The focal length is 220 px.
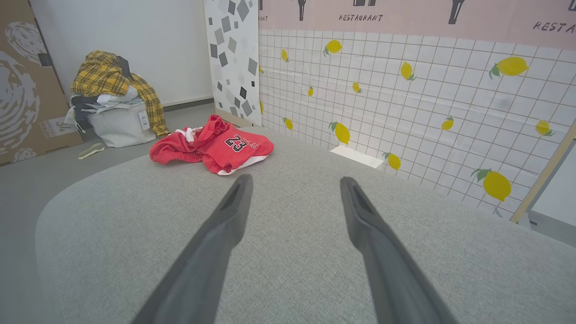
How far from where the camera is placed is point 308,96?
108.2cm

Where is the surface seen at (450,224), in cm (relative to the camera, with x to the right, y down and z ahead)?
(23.1, 9.1, 31.6)

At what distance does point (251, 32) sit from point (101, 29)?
1013 mm

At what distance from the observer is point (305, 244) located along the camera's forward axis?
0.27 m

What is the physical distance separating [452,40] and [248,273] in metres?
0.83

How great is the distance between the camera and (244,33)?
3.987ft

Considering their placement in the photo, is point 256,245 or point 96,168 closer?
point 256,245

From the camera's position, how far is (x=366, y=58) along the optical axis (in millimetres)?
841

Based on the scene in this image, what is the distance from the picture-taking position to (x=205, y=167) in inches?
16.92

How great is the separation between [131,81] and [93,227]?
1.21 m

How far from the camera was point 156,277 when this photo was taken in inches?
9.61

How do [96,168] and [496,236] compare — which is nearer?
[496,236]

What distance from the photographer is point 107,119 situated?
118.6cm

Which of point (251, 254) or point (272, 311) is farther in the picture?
point (251, 254)

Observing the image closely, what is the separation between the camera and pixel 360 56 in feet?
2.80

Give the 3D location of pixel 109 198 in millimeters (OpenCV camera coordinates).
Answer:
(-295, 62, 360)

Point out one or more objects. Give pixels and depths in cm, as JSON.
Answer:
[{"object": "tiled lemon-print wall", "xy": [405, 99], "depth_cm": 80.0}, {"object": "garment", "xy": [212, 144], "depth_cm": 43.5}]

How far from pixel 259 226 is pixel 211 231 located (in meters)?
0.23
